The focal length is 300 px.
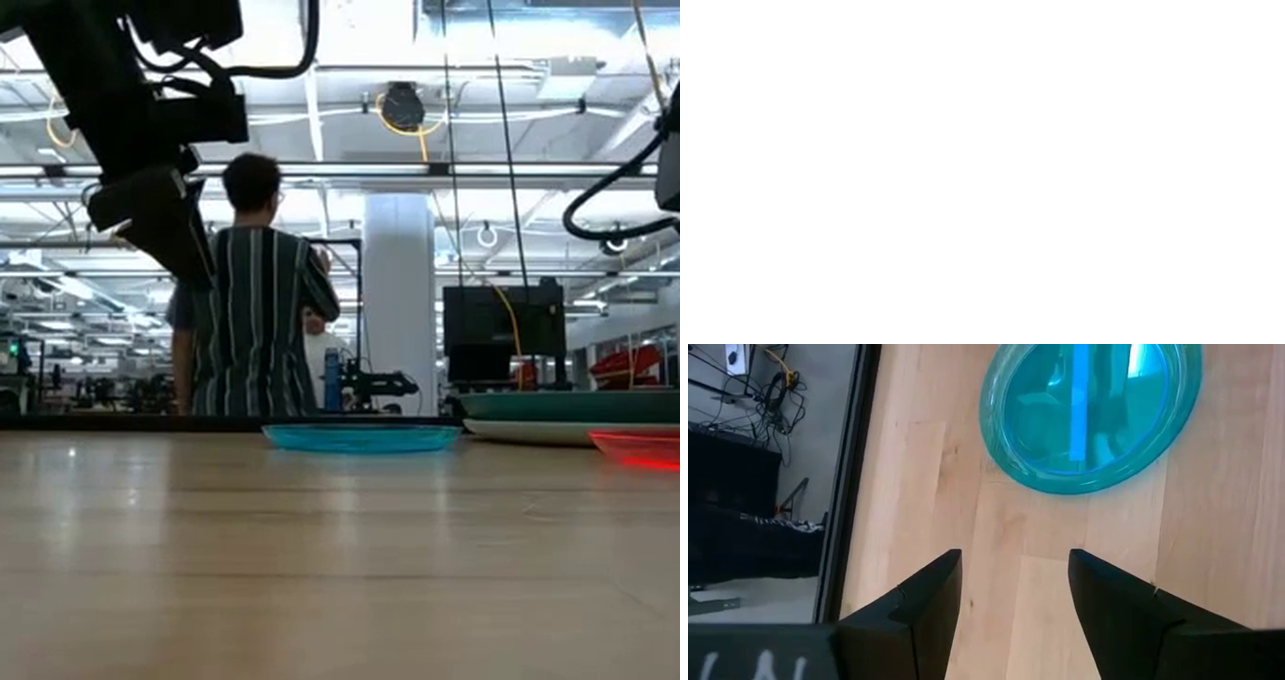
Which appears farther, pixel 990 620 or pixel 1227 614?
pixel 990 620

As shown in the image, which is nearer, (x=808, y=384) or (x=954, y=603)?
(x=954, y=603)

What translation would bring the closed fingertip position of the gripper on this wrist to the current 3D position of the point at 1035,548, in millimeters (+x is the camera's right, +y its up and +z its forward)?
(26, -7, 126)

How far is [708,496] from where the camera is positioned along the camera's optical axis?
1846 mm

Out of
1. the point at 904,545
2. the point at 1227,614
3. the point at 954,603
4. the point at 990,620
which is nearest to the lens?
the point at 954,603

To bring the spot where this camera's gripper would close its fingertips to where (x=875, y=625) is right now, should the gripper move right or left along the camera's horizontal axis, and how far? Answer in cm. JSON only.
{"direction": "left", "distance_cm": 3.2}

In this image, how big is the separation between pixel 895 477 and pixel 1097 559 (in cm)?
26.2

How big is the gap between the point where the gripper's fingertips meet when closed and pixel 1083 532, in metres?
0.124

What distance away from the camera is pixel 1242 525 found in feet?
0.574

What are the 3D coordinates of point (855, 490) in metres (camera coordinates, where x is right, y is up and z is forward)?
(-0.151, 0.028, 0.340)

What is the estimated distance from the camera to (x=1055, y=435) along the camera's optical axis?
23.6cm

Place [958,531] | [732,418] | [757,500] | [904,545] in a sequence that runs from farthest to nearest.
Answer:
1. [732,418]
2. [757,500]
3. [904,545]
4. [958,531]

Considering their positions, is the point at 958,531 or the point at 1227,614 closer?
the point at 1227,614

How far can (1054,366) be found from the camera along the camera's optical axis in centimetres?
24.2

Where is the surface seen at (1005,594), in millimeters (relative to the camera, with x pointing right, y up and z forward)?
(13, -64, 243)

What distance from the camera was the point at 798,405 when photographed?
2168 mm

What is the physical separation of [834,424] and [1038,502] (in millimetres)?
2067

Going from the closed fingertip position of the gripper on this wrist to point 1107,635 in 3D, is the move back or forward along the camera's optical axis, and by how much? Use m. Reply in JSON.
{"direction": "back", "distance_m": 0.029}

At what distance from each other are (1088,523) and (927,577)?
162 mm

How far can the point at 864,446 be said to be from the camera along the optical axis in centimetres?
34.4

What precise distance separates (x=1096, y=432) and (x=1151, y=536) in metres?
0.083

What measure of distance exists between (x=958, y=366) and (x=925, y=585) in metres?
0.266

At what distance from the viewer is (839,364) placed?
6.477ft

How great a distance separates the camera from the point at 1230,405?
183mm

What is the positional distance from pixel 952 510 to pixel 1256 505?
215 mm

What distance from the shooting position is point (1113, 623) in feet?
0.253

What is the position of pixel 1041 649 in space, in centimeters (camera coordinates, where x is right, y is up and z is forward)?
(3.9, -10.1, 22.5)
